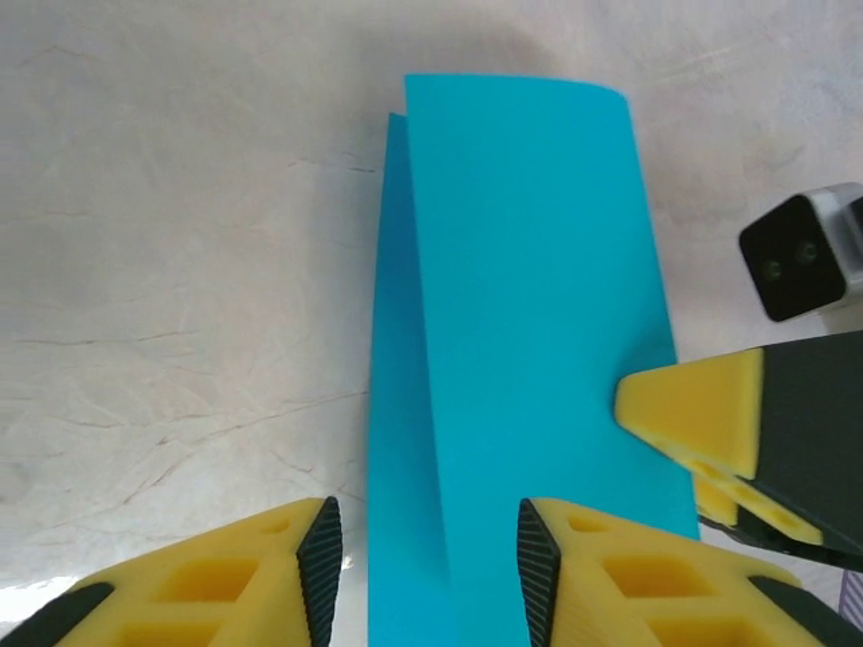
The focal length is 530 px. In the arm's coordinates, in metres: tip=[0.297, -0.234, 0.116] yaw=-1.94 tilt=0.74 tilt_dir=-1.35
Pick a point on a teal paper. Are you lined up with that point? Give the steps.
Teal paper: at (544, 299)
Where the gripper would land, going straight down: (243, 420)
Error right in the picture ≈ 0.075 m
Error up in the picture ≈ 0.037 m
Picture right, in the arm's axes = (cos(yaw), sin(yaw)) = (cos(-1.94), sin(-1.94)) = (-0.361, -0.933)
Picture up, in the arm's axes = (-sin(yaw), cos(yaw)) = (0.933, -0.361)
Move = error right · picture right + error up · picture up = 0.075 · (-0.361, -0.933) + 0.037 · (0.933, -0.361) = (0.007, -0.083) m
New position = tip + move = (0.297, -0.234) + (0.007, -0.083) = (0.304, -0.317) m
Distance to move = √(0.007² + (-0.083)²) = 0.083 m
Lined up (within 0.02 m)? 0.083 ≥ 0.02, so no
